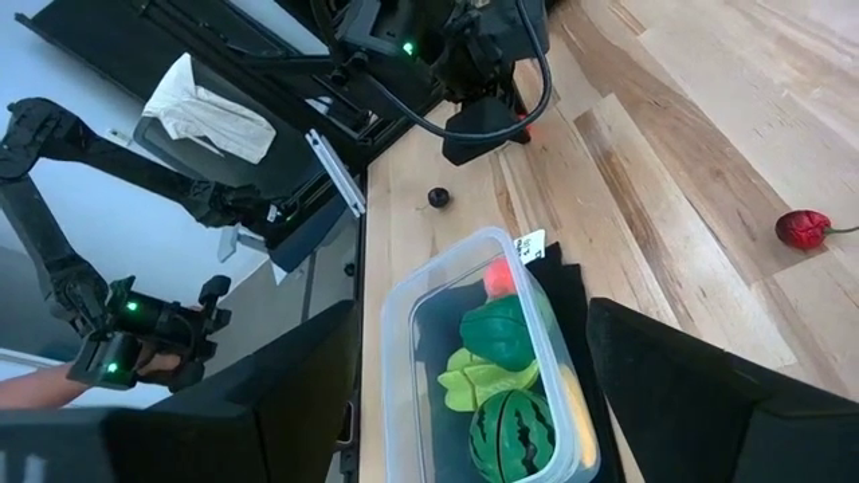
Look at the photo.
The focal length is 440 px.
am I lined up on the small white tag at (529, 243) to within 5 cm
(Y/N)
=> N
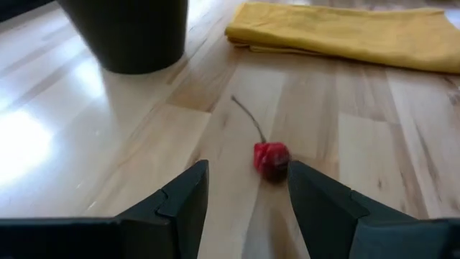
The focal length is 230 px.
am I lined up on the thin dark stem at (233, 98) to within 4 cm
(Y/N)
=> Y
